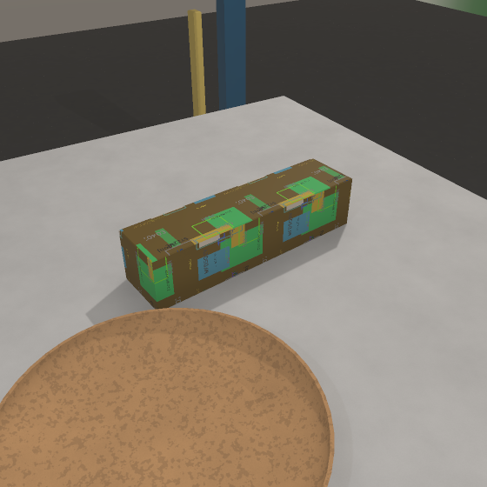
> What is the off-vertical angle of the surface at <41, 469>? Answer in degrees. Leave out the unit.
73
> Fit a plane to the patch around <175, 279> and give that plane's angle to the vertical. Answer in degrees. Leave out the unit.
0
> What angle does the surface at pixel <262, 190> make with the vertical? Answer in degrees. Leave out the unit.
90
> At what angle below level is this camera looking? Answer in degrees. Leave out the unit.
35
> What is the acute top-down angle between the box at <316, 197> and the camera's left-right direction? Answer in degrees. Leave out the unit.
37
